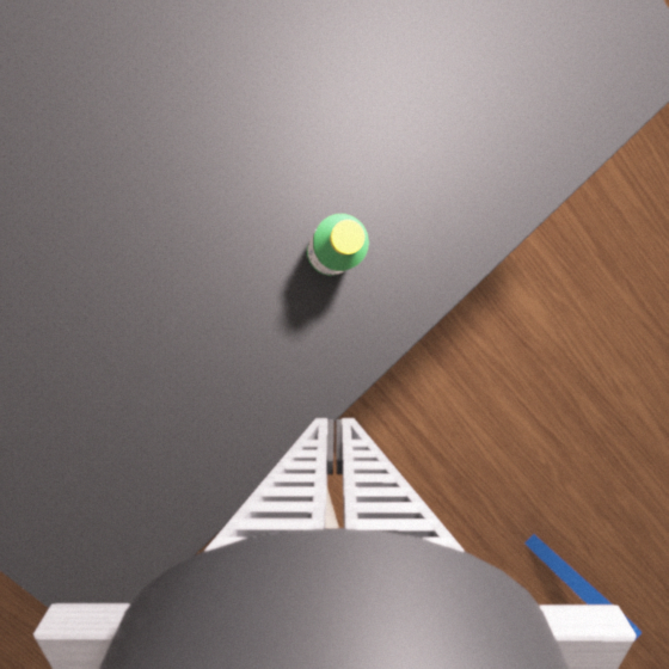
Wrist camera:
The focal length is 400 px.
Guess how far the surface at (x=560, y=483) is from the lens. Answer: About 1655 mm from the camera.
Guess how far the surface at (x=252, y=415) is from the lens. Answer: About 495 mm from the camera.
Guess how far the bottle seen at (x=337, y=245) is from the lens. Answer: About 371 mm from the camera.
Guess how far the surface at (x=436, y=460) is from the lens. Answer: About 1562 mm from the camera.
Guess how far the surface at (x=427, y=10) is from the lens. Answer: About 485 mm from the camera.
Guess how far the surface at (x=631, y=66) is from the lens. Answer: About 531 mm from the camera.
